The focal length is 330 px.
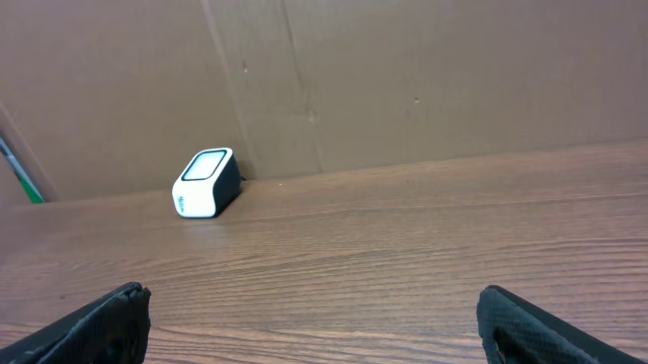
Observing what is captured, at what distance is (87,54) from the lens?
0.668 m

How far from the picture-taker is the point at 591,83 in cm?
49.7

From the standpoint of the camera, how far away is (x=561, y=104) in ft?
1.703

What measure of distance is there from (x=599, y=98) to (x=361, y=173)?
392mm

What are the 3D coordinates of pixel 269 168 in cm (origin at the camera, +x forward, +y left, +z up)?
(69.2, 10.8, 2.6)

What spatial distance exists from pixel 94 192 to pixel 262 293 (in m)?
0.716

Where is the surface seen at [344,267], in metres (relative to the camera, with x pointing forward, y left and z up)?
(0.393, -0.028, -0.104)

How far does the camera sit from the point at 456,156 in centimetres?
59.4

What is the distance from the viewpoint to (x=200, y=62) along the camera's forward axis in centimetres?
62.0

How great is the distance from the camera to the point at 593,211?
389 millimetres

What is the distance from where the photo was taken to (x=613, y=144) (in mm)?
522

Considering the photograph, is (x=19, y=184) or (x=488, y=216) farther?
(x=19, y=184)

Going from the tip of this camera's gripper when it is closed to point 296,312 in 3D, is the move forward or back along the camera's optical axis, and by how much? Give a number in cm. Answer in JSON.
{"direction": "forward", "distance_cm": 24.8}

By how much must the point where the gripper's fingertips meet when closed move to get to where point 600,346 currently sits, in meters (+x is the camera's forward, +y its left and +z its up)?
(-0.034, -0.053, 0.004)

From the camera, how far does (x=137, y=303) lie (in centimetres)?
8.9

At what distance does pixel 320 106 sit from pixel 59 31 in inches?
21.99

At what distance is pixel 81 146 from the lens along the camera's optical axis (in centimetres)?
79.1

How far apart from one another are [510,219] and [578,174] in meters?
0.156

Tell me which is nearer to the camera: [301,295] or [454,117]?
[301,295]

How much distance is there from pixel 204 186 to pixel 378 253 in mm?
326

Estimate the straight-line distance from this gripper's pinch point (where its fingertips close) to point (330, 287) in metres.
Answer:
0.284

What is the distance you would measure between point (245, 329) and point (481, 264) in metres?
0.258

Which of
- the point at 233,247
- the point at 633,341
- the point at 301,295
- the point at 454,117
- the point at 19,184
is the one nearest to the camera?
the point at 633,341

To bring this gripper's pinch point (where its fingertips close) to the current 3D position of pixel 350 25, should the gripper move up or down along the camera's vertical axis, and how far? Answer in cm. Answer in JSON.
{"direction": "up", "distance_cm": 28.8}

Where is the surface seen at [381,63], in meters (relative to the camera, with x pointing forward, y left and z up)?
(0.550, -0.101, 0.197)

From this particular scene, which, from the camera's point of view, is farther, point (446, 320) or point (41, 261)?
point (41, 261)

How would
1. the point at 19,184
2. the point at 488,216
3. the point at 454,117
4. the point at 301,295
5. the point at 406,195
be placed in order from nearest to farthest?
the point at 301,295 → the point at 488,216 → the point at 406,195 → the point at 454,117 → the point at 19,184
